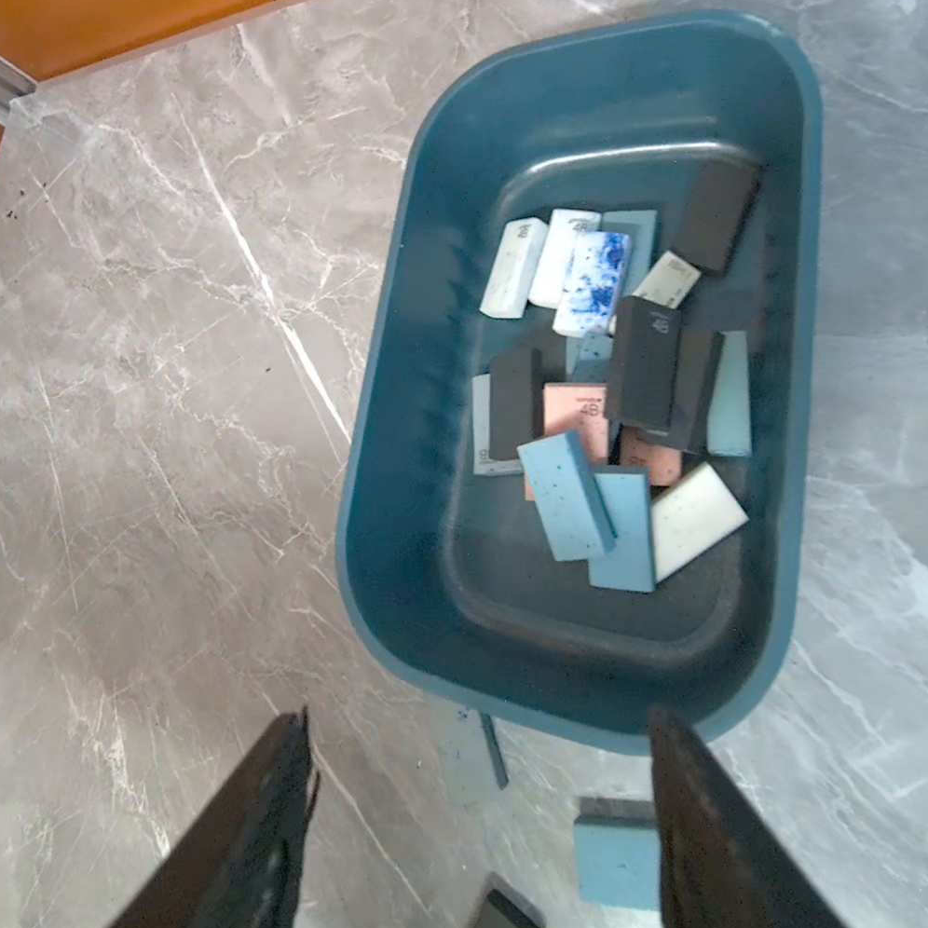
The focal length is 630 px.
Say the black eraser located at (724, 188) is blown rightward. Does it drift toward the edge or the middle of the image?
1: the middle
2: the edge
2
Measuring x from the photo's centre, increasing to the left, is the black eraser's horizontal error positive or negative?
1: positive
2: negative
2
